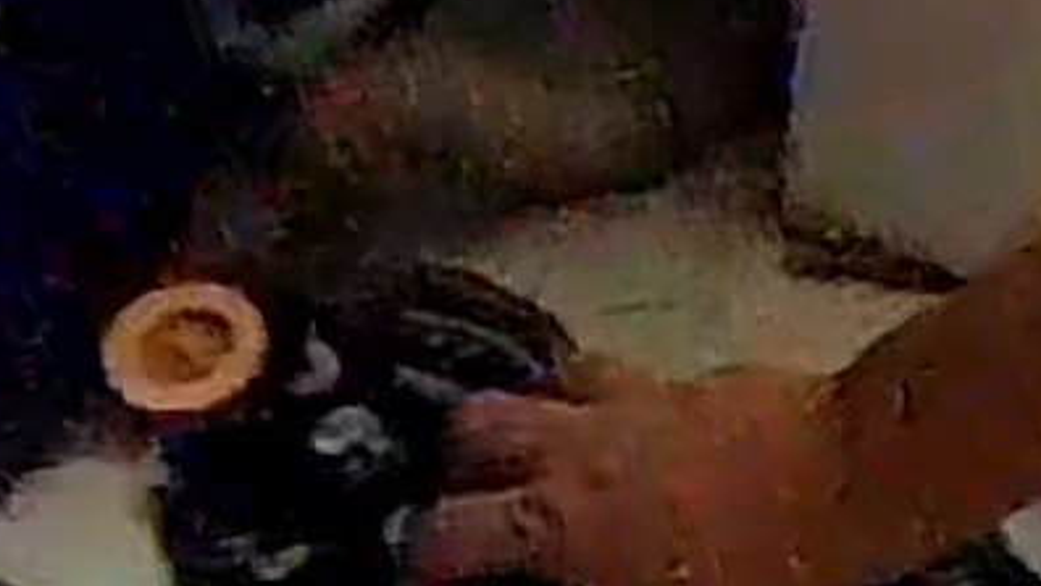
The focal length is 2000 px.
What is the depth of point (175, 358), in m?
0.581
